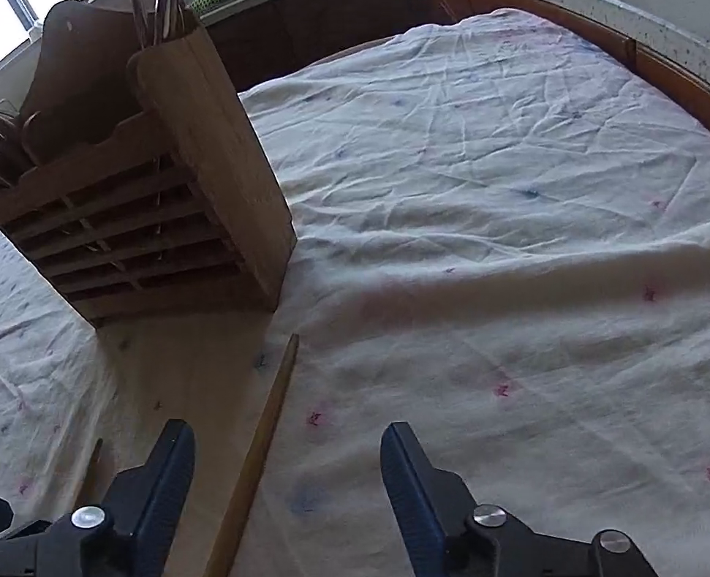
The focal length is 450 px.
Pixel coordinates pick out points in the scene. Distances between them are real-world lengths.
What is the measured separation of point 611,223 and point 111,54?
26.2 cm

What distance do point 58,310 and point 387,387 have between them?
26.5cm

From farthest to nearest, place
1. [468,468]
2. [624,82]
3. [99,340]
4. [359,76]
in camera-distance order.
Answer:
[359,76] > [624,82] > [99,340] > [468,468]

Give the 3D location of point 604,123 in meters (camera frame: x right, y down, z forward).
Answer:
(0.170, -0.110, 0.255)

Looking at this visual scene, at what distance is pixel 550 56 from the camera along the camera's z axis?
344 millimetres

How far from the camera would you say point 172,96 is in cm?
15.4

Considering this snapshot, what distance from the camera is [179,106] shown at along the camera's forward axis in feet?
0.518

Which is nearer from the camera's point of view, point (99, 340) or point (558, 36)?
point (99, 340)

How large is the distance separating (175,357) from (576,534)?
199 millimetres

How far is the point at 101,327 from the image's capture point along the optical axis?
0.843ft

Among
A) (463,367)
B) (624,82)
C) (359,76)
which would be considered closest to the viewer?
(463,367)

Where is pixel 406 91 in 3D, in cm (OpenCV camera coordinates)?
(4.8, -16.7, 35.7)

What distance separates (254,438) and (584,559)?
5.35 inches

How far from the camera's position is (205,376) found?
204 millimetres

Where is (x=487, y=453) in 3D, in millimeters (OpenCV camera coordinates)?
(47, 56, 145)

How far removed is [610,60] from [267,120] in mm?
329

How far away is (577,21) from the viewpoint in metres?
0.367

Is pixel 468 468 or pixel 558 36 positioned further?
pixel 558 36

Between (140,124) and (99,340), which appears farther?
(99,340)

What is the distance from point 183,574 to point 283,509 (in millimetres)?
48

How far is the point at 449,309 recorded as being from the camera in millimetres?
192

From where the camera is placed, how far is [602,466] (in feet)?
0.418

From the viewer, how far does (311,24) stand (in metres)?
1.061
